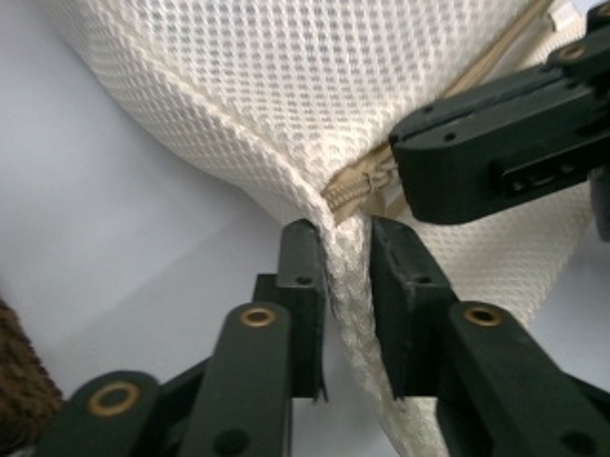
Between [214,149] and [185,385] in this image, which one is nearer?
[185,385]

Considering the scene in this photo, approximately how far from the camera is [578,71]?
0.093 metres

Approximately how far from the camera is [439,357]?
7.5cm

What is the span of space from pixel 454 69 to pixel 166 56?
8.3 centimetres

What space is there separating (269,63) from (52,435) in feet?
0.367

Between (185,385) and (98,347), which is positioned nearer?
(185,385)

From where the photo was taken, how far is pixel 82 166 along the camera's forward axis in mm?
152

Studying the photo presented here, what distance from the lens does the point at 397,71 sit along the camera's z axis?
0.426 ft

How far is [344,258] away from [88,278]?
8.7 centimetres

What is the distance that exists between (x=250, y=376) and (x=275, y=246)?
9.4cm

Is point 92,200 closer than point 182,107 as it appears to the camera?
No

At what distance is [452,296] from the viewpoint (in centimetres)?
7.4

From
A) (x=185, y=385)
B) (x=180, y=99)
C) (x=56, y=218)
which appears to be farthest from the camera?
(x=56, y=218)

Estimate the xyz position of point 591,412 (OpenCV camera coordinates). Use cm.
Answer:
(3.5, 2.2, 5.0)

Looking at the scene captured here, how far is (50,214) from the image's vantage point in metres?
0.140

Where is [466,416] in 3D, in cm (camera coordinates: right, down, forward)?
(2.6, 3.0, 6.6)

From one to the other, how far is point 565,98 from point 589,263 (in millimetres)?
118

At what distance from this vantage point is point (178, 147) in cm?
12.3

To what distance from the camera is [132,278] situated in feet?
0.440

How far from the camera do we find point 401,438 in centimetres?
9.4

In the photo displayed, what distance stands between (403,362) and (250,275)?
77 millimetres

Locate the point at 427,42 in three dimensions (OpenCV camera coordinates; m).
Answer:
(0.038, -0.058, 0.128)

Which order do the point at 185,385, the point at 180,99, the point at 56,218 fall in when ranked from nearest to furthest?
the point at 185,385 → the point at 180,99 → the point at 56,218
